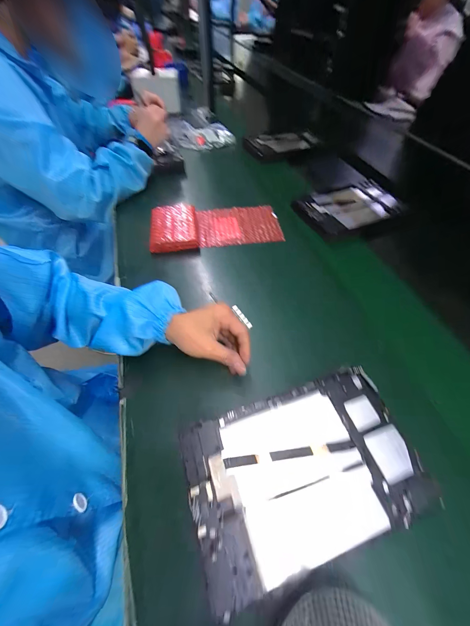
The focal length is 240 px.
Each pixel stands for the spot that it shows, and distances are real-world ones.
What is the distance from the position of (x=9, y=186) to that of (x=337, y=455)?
0.80m

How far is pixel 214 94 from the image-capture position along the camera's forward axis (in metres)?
1.42

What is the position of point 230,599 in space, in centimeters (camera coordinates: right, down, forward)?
(-0.3, 24.0, 19.9)

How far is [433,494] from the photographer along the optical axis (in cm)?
23.9

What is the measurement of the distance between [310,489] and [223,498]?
90mm

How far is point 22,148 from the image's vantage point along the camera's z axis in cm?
46.7

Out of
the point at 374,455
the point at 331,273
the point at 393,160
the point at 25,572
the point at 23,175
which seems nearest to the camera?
the point at 25,572

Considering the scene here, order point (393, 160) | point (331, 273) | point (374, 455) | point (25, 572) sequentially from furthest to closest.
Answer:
point (393, 160), point (331, 273), point (374, 455), point (25, 572)

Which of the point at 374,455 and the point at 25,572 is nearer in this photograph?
the point at 25,572

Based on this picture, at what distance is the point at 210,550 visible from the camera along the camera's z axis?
217 millimetres

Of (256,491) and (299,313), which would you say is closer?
(256,491)

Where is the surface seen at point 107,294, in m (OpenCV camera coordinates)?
(-0.176, -0.026, 0.329)

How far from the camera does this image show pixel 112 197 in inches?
21.47

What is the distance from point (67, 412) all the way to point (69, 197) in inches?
19.15

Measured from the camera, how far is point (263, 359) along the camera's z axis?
480mm

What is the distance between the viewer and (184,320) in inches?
11.59

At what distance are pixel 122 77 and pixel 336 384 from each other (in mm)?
1363

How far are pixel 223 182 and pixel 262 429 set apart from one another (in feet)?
2.90

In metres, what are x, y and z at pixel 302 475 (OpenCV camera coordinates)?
(0.071, 0.171, 0.250)

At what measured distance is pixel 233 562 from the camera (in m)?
0.21

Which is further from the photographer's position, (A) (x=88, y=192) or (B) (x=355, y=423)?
(A) (x=88, y=192)

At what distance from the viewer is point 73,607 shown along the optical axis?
0.23 meters

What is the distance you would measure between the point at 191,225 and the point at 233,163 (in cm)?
45.5
